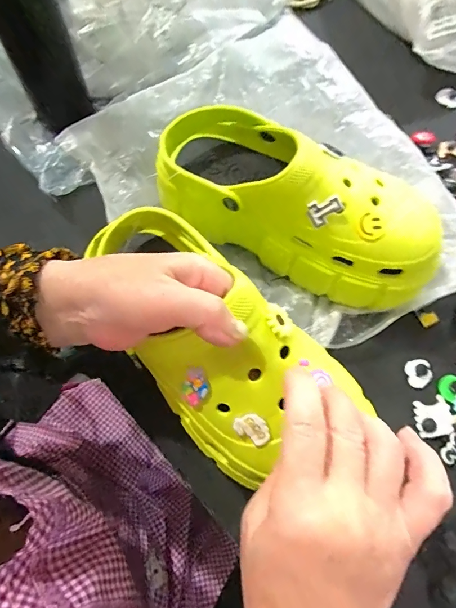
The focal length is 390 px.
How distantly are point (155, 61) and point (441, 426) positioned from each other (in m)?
0.472

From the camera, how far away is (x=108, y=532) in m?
0.310

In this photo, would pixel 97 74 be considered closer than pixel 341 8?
Yes

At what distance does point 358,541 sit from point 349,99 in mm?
397

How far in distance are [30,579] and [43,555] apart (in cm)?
1.6

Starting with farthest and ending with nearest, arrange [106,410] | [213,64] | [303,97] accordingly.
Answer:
[106,410] → [213,64] → [303,97]

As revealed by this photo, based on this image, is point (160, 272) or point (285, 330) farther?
point (285, 330)

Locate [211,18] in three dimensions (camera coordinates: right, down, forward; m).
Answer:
(-0.018, -0.314, 0.429)

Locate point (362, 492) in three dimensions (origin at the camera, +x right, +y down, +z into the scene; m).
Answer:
(0.061, 0.086, 0.179)

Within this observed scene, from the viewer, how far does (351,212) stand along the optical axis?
11.52 inches

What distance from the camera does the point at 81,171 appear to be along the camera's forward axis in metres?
0.410

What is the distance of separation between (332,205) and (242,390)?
0.150 m

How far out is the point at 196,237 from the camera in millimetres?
289

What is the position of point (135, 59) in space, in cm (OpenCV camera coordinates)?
(-10.2, -26.9, 43.1)

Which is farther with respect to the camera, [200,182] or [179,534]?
[179,534]

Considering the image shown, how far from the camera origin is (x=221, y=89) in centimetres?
42.5

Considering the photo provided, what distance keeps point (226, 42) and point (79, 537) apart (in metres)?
0.504

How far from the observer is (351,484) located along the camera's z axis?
17.9 cm

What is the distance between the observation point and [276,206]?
0.308 meters

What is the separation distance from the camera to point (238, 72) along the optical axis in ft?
1.345

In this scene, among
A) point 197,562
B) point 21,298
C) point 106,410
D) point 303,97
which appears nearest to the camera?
point 21,298

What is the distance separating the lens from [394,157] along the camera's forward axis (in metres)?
0.392

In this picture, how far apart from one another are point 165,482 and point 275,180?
0.469 m
